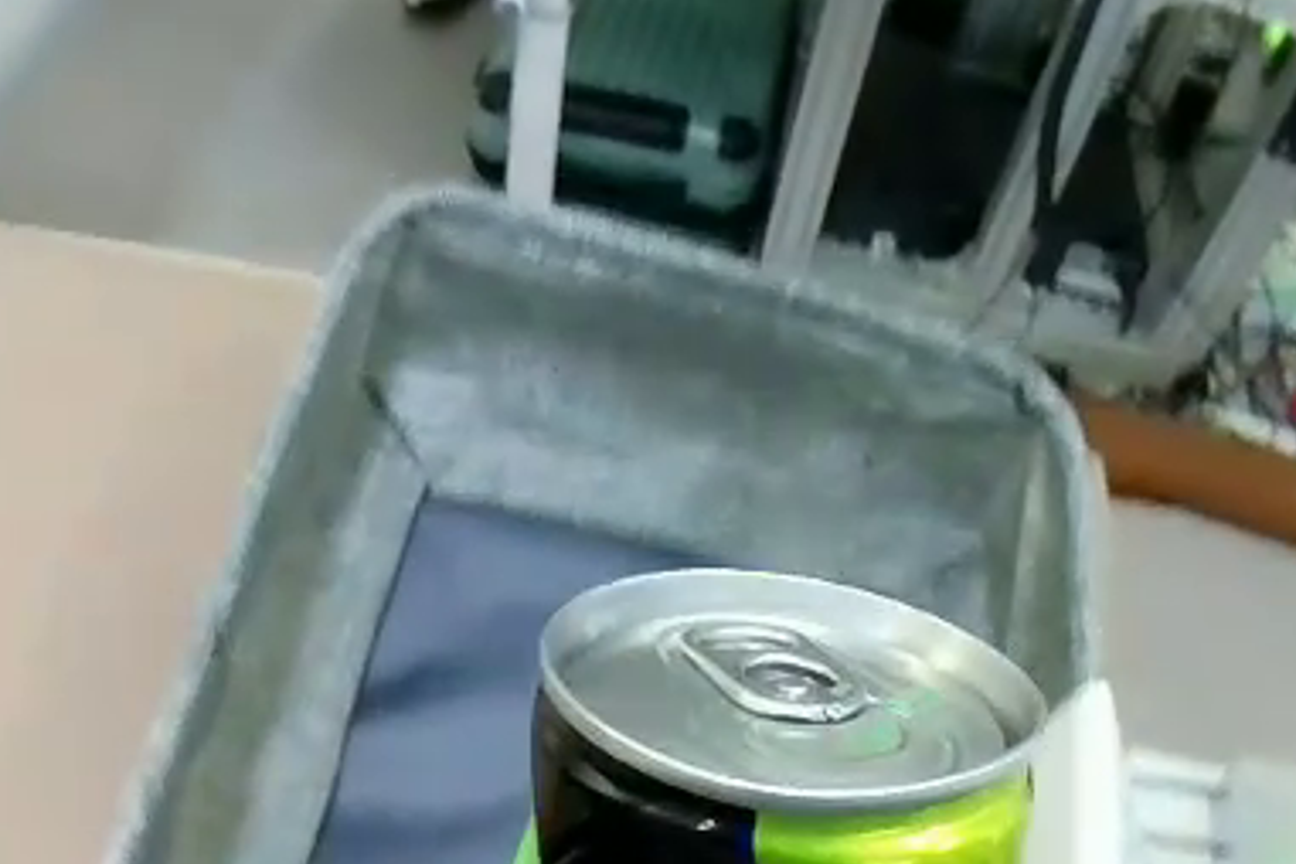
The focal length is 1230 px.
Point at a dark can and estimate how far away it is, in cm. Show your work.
Position in the image: (777, 760)
Edge pixels: (535, 799), (1019, 853)
Size in the image = √((1019 − 535)² + (853 − 799)²) = 487 px
Actual size ≈ 4.6 cm
Distance from the camera = focal length × actual size ÷ size in the image = 1230 × 4.6 ÷ 487 = 11.6 cm
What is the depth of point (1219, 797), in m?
0.478
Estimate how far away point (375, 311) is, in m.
0.354
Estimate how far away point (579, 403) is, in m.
0.388
